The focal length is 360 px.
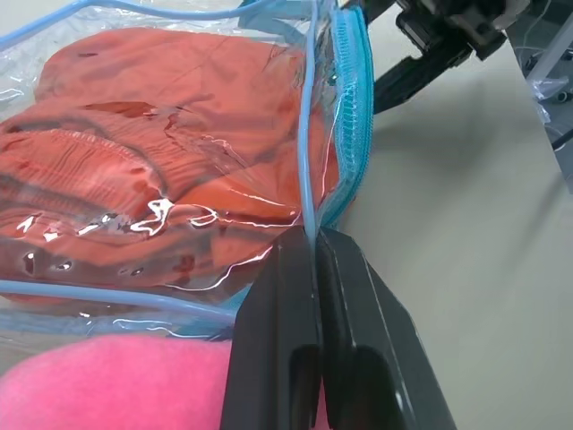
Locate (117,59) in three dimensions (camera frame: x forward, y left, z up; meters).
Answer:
(0.188, 0.090, 0.084)

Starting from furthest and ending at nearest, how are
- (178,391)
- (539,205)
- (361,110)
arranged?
(539,205) → (361,110) → (178,391)

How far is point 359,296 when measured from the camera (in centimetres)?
6.5

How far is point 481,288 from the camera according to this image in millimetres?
147

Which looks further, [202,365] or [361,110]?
[361,110]

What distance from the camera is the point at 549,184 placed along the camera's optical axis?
0.609 ft

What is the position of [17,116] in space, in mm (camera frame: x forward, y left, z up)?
(155, 119, 44)

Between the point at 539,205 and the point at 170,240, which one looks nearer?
the point at 170,240

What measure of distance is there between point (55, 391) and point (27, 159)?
9.4 cm

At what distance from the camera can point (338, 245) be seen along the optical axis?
0.078 meters

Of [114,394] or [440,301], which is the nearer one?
[114,394]

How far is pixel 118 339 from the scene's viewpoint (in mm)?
81

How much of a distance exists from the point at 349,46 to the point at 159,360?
11.4cm

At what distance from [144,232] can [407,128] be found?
160mm

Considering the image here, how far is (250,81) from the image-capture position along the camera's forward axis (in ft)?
0.600

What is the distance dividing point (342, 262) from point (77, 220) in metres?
0.096

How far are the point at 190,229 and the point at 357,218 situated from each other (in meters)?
0.082

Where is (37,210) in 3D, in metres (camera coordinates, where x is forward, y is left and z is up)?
(0.122, 0.087, 0.002)

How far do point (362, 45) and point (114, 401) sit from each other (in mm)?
127

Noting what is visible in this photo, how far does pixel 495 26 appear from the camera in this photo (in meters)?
0.193

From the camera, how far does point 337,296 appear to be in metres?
0.065

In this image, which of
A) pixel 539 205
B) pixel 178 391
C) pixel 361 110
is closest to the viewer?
pixel 178 391

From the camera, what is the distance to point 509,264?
15.4 cm
